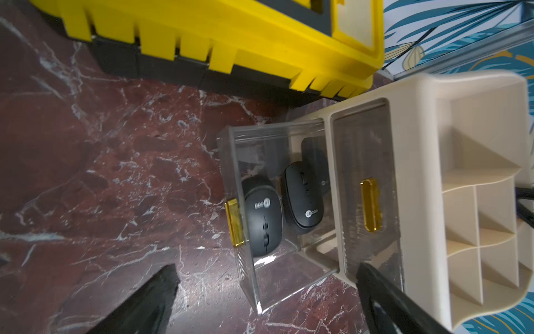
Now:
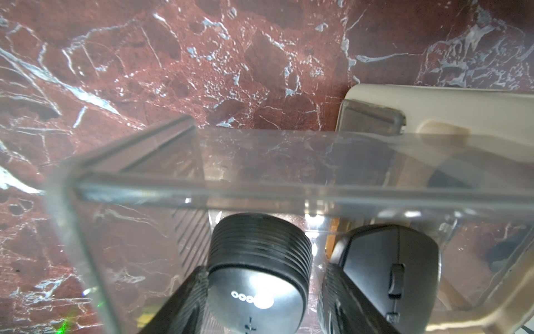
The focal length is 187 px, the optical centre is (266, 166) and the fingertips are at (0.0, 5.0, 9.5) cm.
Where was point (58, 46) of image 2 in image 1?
[12, 212]
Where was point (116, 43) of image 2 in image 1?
[60, 194]
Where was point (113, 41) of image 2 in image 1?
[58, 194]
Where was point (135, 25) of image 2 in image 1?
[74, 180]
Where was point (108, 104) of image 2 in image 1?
[55, 235]
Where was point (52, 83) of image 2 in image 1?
[5, 239]
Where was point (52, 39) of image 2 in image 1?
[8, 209]
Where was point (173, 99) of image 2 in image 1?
[108, 211]
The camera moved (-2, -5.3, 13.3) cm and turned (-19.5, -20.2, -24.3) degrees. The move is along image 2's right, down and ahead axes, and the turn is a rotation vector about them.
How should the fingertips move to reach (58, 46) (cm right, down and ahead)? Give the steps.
In image 1: (12, 212)
Lens distortion: small
Without the rotation = (12, 212) rotated by (19.5, 20.2, 24.3) degrees = (147, 75)
Disparity in x = 147 - 58 = 89 px
Pixels from centre = 147 - 266 = -119 px
Depth = (focal length * move right - pixels from centre * move ahead) / disparity = (187 * (-2) - (-119) * 13.3) / 89 = (-374 - (-1582.7)) / 89 = 1208.7 / 89 = 13.6 cm
Right of the camera ≈ -15.2 cm
Down from the camera ≈ -8.2 cm
Offset = (right, down, depth) - fingertips = (-15.2, -8.2, 13.6) - (0.0, 5.0, 9.5) = (-15.2, -13.2, 4.1) cm
If I closed now, would that point be between the fingertips? no
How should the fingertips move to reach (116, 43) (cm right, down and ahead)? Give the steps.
In image 1: (60, 194)
Lens distortion: small
Without the rotation = (60, 194) rotated by (19.5, 20.2, 24.3) degrees = (176, 72)
Disparity in x = 176 - 116 = 60 px
Pixels from centre = 176 - 266 = -90 px
Depth = (focal length * move right - pixels from centre * move ahead) / disparity = (187 * (-2) - (-90) * 13.3) / 60 = (-374 - (-1197)) / 60 = 823 / 60 = 13.7 cm
Right of the camera ≈ -11.0 cm
Down from the camera ≈ -8.4 cm
Offset = (right, down, depth) - fingertips = (-11.0, -8.4, 13.7) - (0.0, 5.0, 9.5) = (-11.0, -13.4, 4.2) cm
If I closed now, would that point be between the fingertips? no
